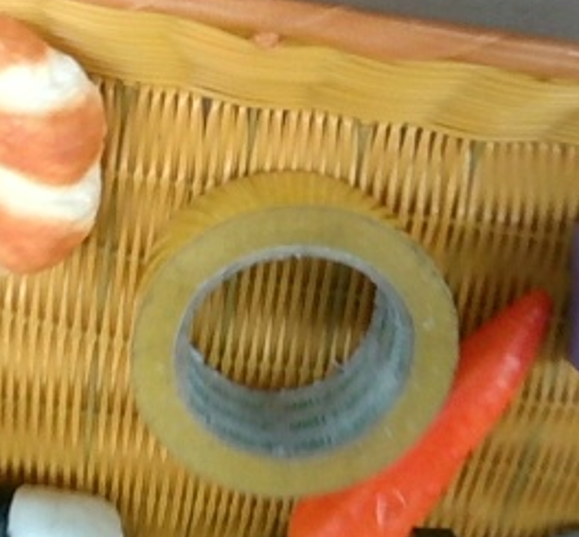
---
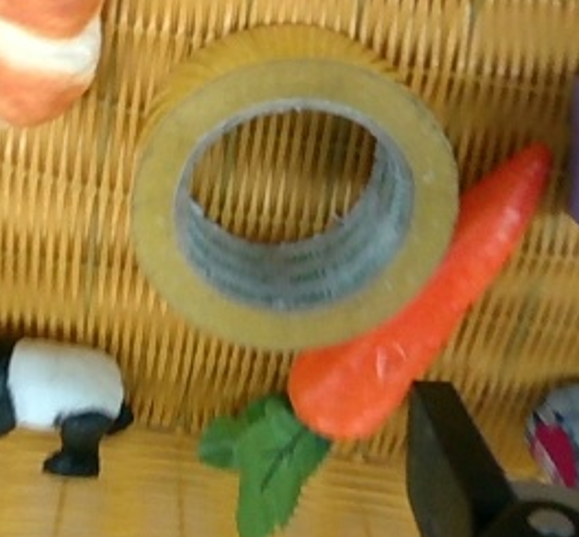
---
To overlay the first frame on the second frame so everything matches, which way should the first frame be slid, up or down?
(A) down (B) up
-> (B) up
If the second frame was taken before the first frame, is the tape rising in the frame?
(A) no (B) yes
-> (A) no
